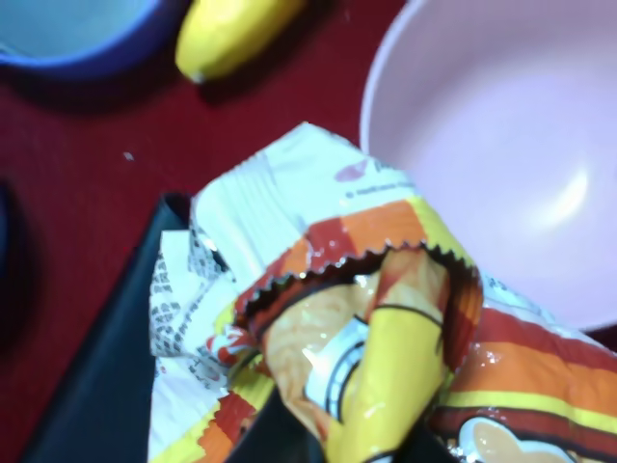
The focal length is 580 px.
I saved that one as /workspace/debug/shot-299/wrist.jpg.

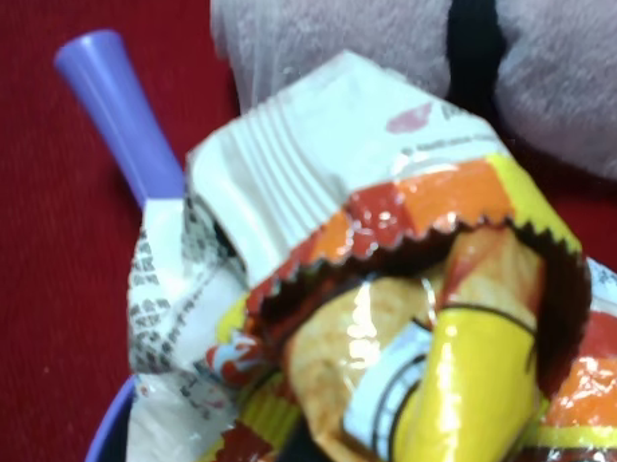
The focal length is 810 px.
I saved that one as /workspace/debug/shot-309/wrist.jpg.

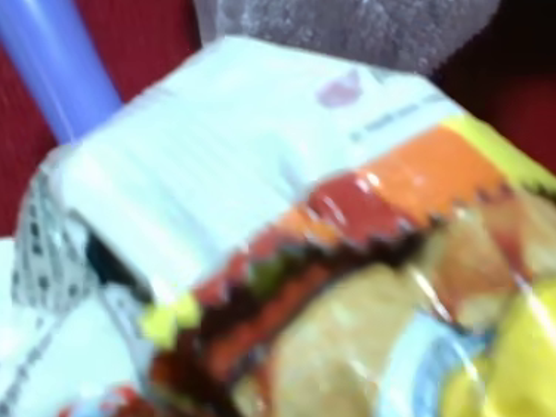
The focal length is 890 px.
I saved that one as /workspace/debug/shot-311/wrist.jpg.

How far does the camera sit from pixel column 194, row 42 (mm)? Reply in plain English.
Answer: About 260 mm.
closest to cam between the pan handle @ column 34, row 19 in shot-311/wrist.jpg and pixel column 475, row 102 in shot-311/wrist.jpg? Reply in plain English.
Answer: The pan handle @ column 34, row 19 in shot-311/wrist.jpg, I think.
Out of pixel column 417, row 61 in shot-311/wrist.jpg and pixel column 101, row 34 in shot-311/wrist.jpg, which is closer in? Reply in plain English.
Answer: Going with pixel column 417, row 61 in shot-311/wrist.jpg.
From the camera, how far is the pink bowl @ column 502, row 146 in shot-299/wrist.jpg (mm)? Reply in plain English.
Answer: It's 300 mm away.
